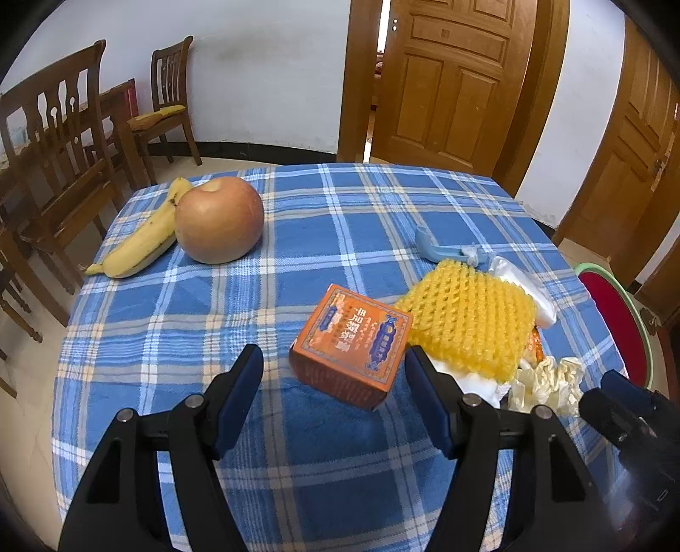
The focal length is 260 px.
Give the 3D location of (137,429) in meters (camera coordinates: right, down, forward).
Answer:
(-0.064, 0.047, 0.055)

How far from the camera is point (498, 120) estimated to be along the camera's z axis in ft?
3.311

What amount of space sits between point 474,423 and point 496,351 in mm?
55

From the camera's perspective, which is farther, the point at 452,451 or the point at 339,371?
the point at 339,371

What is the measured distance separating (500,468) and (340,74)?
4.586 feet

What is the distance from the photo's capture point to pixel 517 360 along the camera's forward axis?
0.323 feet

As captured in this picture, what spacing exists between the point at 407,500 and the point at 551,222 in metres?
1.607

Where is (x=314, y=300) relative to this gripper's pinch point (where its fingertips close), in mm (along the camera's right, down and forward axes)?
(-16, -21, 53)

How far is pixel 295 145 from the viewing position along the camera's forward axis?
134.7cm

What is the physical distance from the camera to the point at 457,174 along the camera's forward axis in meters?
0.353

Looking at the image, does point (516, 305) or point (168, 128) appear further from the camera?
point (168, 128)

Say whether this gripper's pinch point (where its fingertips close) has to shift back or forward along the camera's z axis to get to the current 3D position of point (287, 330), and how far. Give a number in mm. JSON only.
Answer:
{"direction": "forward", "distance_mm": 35}

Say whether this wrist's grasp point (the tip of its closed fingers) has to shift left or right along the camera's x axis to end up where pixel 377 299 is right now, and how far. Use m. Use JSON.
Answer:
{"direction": "right", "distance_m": 0.029}

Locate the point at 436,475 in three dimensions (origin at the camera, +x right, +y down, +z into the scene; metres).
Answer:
(0.057, 0.111, 0.110)

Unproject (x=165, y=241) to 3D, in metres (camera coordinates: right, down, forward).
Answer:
(-0.148, -0.034, 0.190)

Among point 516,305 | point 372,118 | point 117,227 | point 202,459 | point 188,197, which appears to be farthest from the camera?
point 372,118

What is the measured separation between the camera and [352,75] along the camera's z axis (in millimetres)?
941

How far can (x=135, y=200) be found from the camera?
25.8 centimetres

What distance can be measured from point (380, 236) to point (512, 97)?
140.6 centimetres

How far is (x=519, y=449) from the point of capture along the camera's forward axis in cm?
5.6

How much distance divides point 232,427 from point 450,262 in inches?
6.69

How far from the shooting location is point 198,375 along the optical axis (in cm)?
13.9

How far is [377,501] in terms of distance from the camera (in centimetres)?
10.1

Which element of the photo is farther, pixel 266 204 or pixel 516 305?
pixel 266 204

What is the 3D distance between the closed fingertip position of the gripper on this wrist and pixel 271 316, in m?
0.061

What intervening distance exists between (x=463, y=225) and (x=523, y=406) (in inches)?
8.16

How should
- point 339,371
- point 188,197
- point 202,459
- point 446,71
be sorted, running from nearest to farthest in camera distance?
point 202,459, point 339,371, point 188,197, point 446,71
